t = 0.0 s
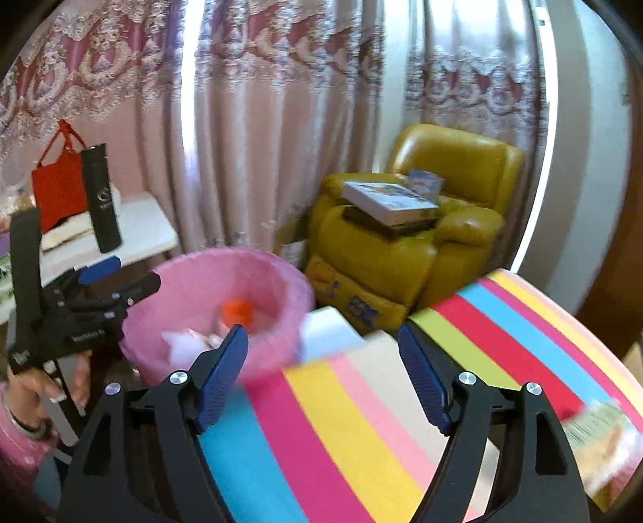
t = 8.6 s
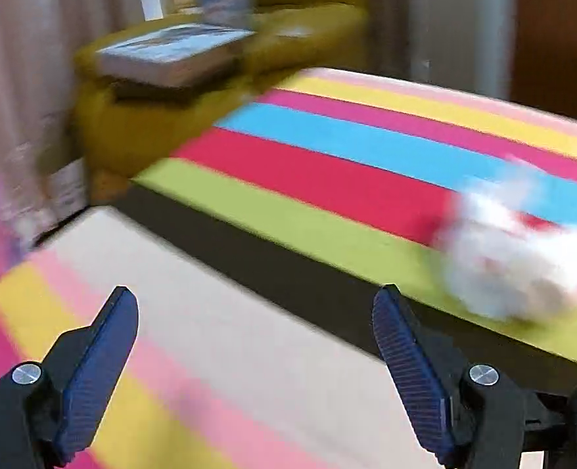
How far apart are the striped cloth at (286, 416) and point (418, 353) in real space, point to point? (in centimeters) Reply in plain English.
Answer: Just about 12.1cm.
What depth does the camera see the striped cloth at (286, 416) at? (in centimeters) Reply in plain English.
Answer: About 18.6cm from the camera.
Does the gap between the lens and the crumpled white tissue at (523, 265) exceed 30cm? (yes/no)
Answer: no
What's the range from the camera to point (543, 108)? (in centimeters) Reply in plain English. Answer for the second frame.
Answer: 58.3cm from the camera.
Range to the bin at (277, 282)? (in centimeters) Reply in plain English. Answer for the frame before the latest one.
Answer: It's about 33.8cm away.
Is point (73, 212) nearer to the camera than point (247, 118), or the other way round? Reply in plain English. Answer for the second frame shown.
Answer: Closer: point (247, 118)
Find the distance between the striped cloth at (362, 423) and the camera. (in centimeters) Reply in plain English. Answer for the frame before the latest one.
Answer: Somewhere near 19.3cm.
